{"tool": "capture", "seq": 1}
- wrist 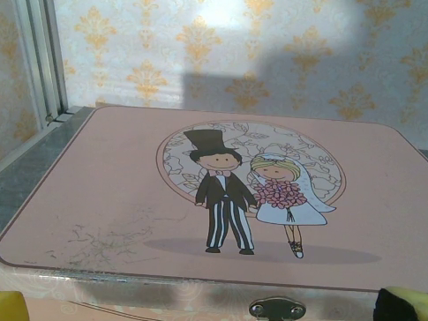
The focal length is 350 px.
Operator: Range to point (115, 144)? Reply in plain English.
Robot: The camera is 8.9 in from point (115, 144).
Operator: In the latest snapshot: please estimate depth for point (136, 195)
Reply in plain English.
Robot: 7.1 in from the camera.
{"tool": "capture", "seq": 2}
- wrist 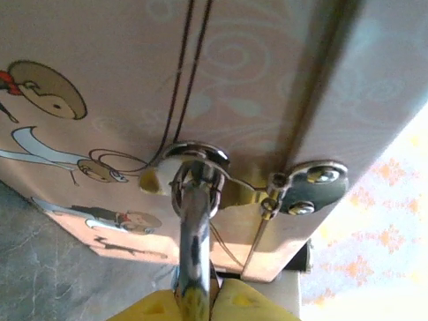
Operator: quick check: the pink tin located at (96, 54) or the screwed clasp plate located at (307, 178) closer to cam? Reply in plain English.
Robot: The pink tin sits closer.
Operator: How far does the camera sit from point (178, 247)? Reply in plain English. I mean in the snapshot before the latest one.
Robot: About 5.9 in.
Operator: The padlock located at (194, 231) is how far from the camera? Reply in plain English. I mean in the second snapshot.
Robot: 2.5 in from the camera.
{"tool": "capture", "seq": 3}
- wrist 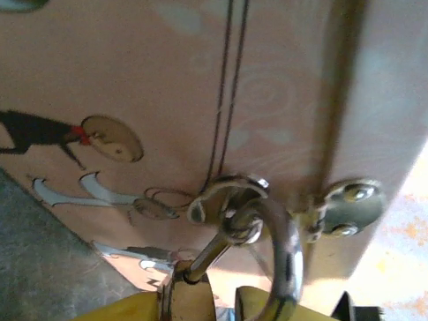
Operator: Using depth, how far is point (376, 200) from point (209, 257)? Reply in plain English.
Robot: Estimated: 1.4 in.
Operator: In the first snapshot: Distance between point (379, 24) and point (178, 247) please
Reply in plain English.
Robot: Somewhere around 16.0 in.
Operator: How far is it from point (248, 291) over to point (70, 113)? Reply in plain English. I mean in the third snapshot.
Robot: ~2.3 in
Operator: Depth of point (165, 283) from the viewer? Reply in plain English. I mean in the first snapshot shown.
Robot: Approximately 5.3 in.
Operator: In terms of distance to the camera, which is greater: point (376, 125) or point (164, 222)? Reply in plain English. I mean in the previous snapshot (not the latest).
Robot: Point (164, 222) is the farther one.
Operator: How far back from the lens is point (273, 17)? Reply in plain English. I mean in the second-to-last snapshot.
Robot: It's roughly 1.8 in from the lens.
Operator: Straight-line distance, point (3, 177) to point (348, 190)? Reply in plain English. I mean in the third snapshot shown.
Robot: About 3.0 in apart.
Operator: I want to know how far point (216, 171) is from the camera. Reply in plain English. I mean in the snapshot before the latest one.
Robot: Point (216, 171) sits about 2.8 in away.
